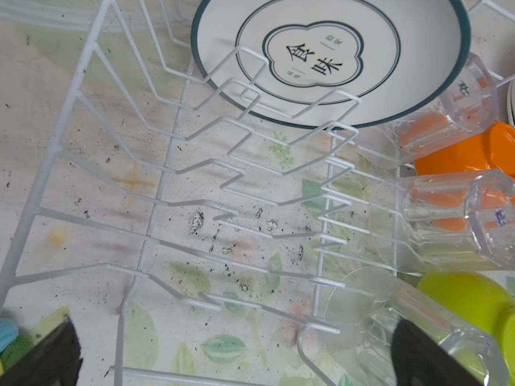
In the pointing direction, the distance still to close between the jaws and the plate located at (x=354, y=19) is 0.152m.
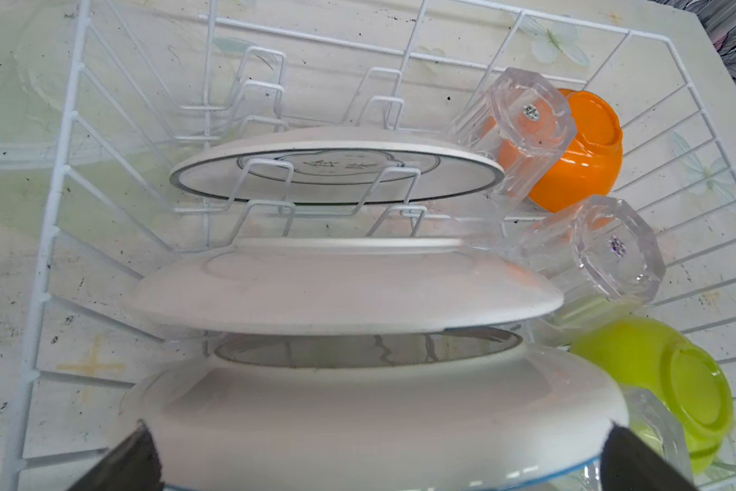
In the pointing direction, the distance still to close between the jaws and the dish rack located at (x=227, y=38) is 0.343m.
